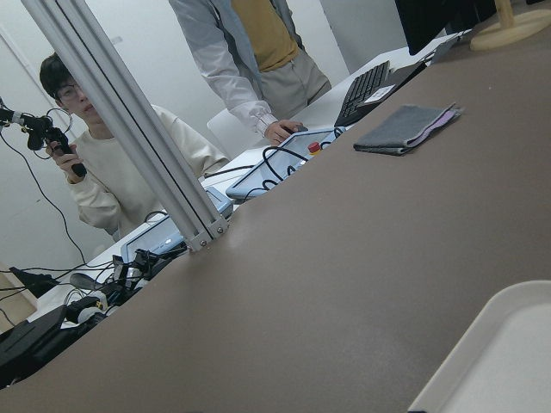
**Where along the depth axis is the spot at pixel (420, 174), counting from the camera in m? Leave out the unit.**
0.503

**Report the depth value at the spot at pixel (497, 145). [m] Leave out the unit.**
0.475

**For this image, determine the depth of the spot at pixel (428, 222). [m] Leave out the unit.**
0.413

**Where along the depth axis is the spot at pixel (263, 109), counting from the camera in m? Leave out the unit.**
1.333

